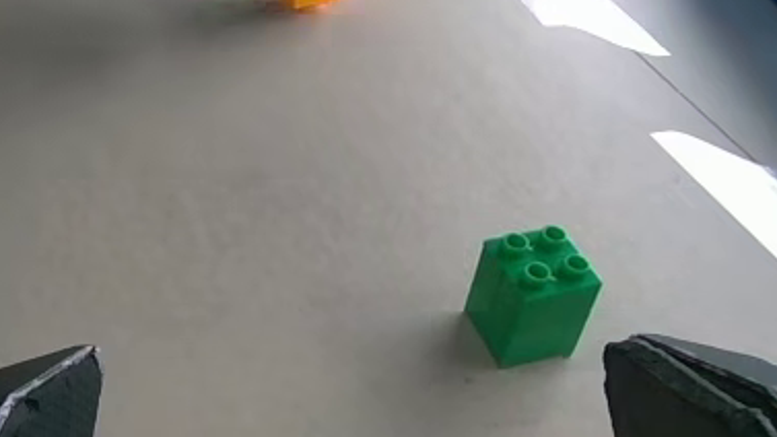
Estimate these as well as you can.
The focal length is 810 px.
The green cube located at (534, 289) is approximately 50 millimetres in width.
